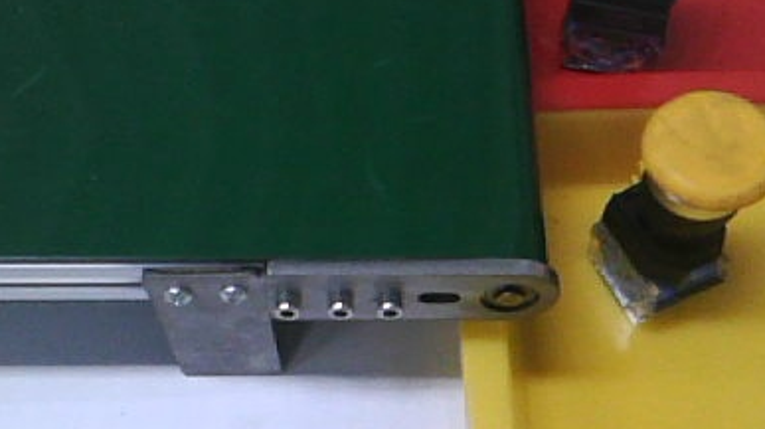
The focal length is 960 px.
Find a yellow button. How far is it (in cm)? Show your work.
Location: (708, 143)
Endpoints: (668, 102), (754, 200)
Span in pixels = √((754 - 668)² + (200 - 102)²) = 130 px
True span ≈ 3.7 cm
Distance from the camera = focal length · true span / span in pixels = 960 · 3.7 / 130 = 27.3 cm
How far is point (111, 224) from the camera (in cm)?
27.7
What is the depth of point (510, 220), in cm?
27.2
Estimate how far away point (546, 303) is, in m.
0.277
